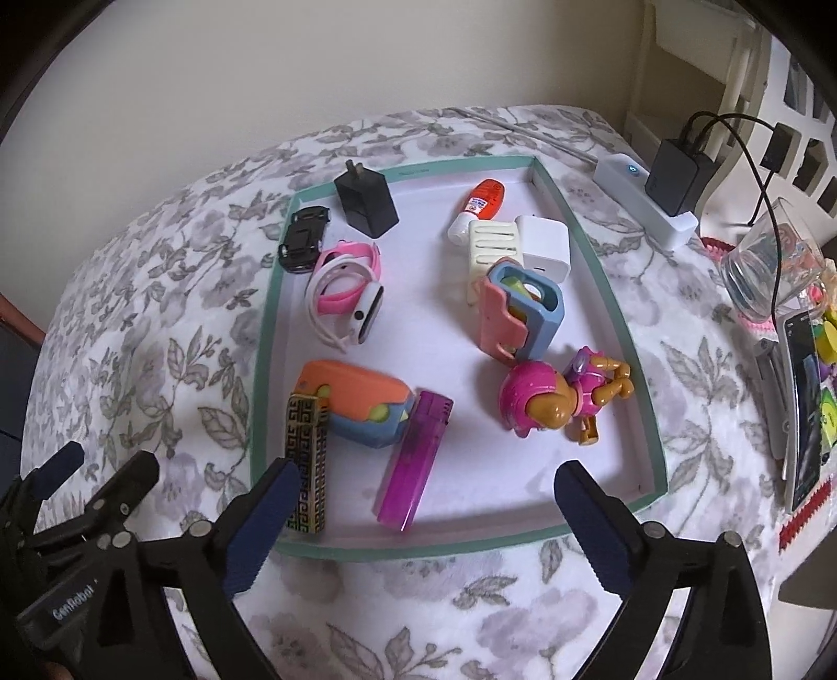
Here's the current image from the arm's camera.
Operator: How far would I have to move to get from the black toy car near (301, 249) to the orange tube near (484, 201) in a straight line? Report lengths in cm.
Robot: about 14.7 centimetres
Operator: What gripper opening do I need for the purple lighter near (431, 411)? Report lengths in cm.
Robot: about 1.9 centimetres
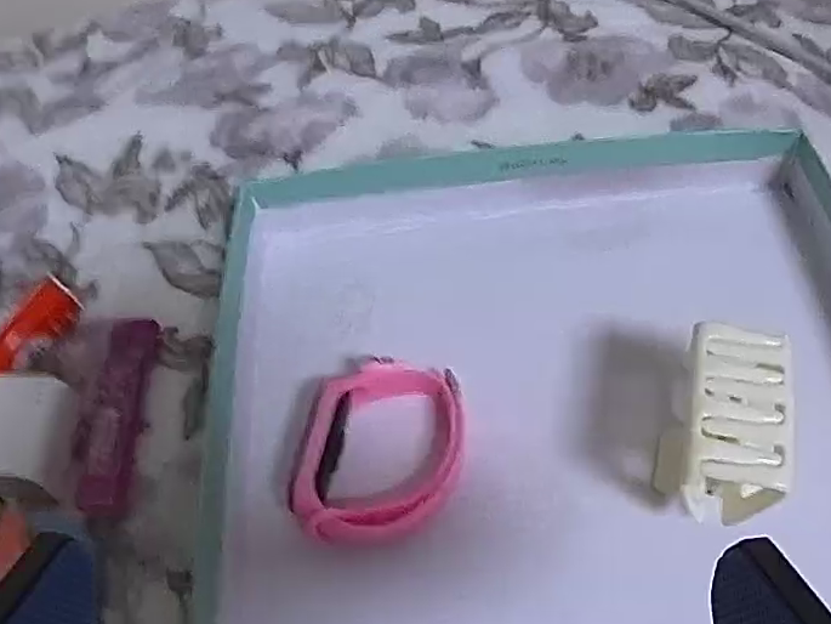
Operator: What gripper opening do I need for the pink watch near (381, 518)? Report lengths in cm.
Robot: about 4.8 centimetres
